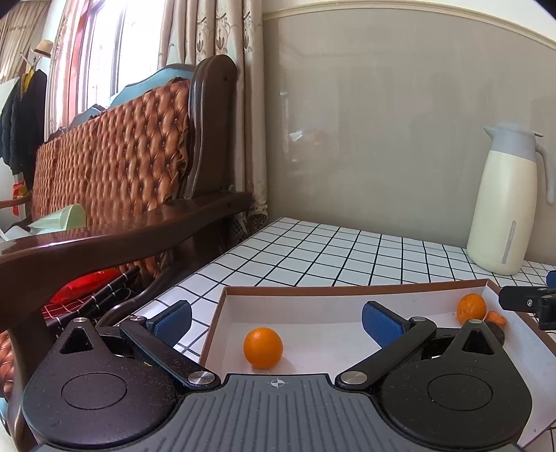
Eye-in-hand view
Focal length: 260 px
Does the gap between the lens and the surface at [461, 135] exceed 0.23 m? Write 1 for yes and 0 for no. 1
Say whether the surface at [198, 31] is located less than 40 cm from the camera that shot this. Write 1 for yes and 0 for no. 0
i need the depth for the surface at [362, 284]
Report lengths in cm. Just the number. 34.9
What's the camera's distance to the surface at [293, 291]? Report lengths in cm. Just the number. 25.4
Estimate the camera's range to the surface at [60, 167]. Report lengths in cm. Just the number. 84.0
